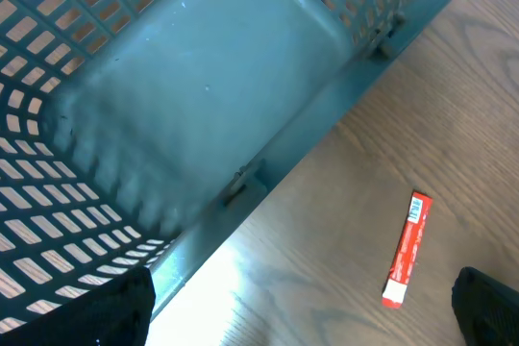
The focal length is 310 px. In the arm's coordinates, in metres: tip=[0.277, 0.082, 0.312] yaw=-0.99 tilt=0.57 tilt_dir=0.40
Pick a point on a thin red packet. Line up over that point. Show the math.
Thin red packet: pixel (401, 269)
Where the gripper would land: (271, 224)
Error right in the image: about 0.177 m
Error up in the image: about -0.060 m
Image right, in the arm's axes = (cos(yaw), sin(yaw)) = (cos(-0.99), sin(-0.99)) = (0.549, -0.836)
Image up, in the arm's axes = (-sin(yaw), cos(yaw)) = (0.836, 0.549)
Move = error right * image right + error up * image up = 0.177 * (0.549, -0.836) + (-0.060) * (0.836, 0.549) = (0.047, -0.181) m
Goal = tip + move = (0.277, 0.082) + (0.047, -0.181) = (0.324, -0.099) m
Distance to move = sqrt(0.047^2 + (-0.181)^2) = 0.187 m
Lined up before the move (within 0.02 m)? 0.187 >= 0.02, so no
